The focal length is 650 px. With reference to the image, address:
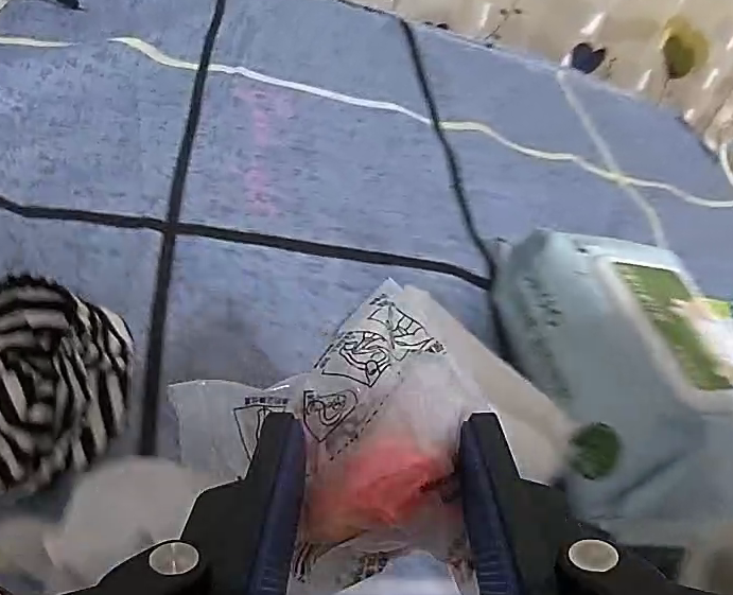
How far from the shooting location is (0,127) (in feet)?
0.958

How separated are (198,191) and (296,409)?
0.685ft

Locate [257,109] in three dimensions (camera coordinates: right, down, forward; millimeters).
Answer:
(-66, -113, 378)

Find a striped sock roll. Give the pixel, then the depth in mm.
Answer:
[28,384], 196 mm

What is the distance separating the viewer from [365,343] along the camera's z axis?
136mm

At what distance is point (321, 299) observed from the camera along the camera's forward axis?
29.4 centimetres

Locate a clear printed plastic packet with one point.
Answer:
(379, 392)

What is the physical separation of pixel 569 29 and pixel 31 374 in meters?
0.635

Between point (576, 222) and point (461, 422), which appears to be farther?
point (576, 222)

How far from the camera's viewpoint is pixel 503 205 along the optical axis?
1.308 ft

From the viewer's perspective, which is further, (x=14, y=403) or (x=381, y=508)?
(x=14, y=403)

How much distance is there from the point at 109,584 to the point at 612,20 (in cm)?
71.4

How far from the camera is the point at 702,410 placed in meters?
0.226

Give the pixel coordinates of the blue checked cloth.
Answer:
(7,128)

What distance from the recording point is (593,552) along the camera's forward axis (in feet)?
0.262

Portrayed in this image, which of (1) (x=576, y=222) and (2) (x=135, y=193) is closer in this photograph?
(2) (x=135, y=193)

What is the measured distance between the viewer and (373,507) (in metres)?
0.110

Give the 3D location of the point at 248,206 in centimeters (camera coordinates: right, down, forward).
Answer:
(-5.8, -4.5, 31.8)

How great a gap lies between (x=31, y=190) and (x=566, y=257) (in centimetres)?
25.3

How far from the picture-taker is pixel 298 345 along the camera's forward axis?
10.73 inches
